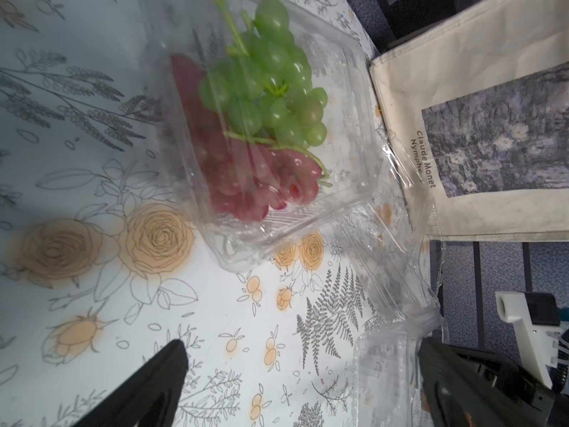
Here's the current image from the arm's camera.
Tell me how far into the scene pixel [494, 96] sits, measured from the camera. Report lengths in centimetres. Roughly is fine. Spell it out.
Thirty centimetres
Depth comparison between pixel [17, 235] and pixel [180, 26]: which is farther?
Pixel [180, 26]
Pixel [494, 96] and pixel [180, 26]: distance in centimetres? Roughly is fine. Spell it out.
Thirty-seven centimetres
